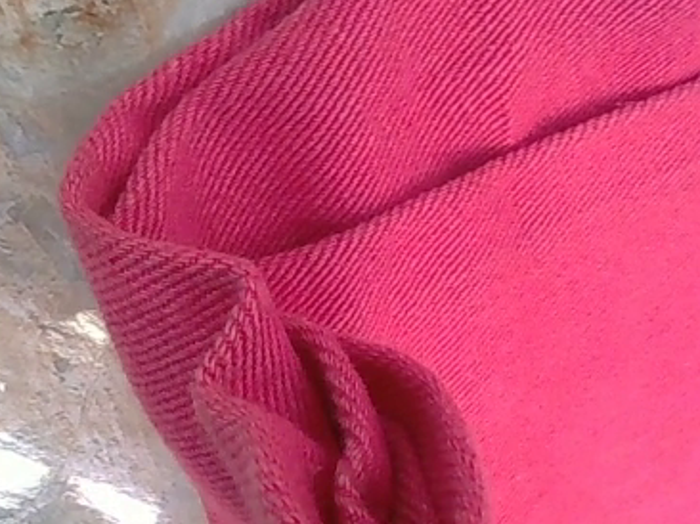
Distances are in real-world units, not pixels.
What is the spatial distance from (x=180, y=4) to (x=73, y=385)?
6.0 centimetres

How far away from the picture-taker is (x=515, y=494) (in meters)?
0.159

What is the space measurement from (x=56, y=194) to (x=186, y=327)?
0.033 meters

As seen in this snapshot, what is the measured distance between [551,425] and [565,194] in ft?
0.169

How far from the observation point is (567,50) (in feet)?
0.417

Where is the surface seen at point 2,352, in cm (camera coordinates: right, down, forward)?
(-5.2, 1.4, 11.3)

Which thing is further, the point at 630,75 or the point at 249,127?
the point at 630,75

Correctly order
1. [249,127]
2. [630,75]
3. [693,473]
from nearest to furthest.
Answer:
[249,127]
[630,75]
[693,473]

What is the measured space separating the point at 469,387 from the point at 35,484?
78mm

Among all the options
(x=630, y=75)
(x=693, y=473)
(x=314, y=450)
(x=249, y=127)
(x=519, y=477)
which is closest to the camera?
(x=314, y=450)

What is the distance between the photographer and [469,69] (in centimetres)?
12.0

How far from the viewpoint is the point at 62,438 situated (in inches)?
4.80

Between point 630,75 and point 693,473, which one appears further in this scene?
point 693,473

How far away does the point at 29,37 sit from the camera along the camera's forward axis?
3.92 inches

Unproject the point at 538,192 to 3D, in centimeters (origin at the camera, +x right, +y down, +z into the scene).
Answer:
(3.3, -1.2, 13.3)

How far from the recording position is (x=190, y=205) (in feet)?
0.356

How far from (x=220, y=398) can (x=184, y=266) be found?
1.6 centimetres

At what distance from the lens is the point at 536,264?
0.139m

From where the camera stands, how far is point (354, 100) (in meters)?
0.112

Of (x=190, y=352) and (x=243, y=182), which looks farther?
(x=243, y=182)

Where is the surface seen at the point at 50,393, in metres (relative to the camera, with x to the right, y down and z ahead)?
(-0.047, 0.021, 0.118)

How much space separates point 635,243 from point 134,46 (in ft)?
0.328

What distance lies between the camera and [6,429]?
0.386 feet
